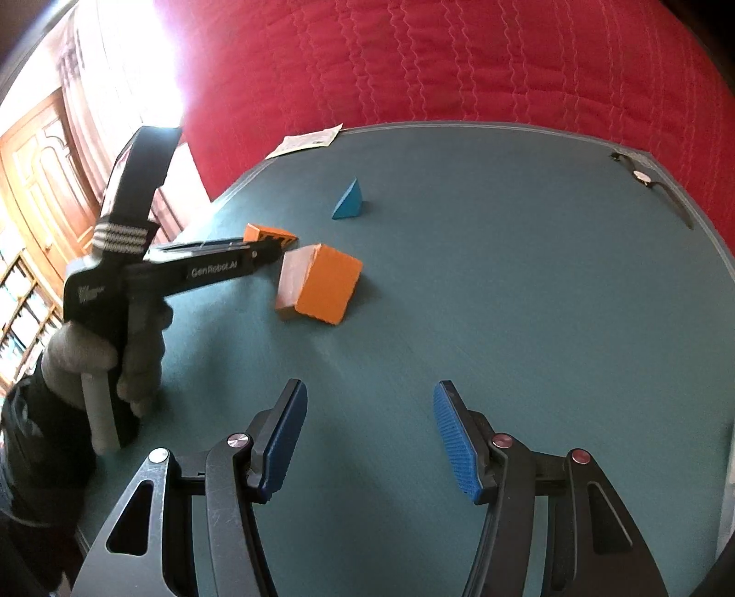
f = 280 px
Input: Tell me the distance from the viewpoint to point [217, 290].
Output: 23.1 cm
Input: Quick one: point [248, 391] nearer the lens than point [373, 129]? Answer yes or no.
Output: Yes
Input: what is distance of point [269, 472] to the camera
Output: 6.6 cm
